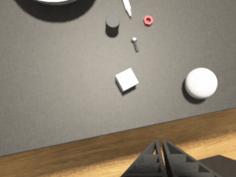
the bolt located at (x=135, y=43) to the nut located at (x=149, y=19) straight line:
5.9 cm
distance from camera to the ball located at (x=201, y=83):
32.5 cm
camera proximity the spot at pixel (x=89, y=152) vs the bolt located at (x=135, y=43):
The bolt located at (x=135, y=43)
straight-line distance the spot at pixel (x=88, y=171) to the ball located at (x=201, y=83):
100.7 cm
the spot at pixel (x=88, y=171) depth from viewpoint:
115.2 cm
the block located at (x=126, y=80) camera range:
34.2 cm
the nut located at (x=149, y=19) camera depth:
38.7 cm
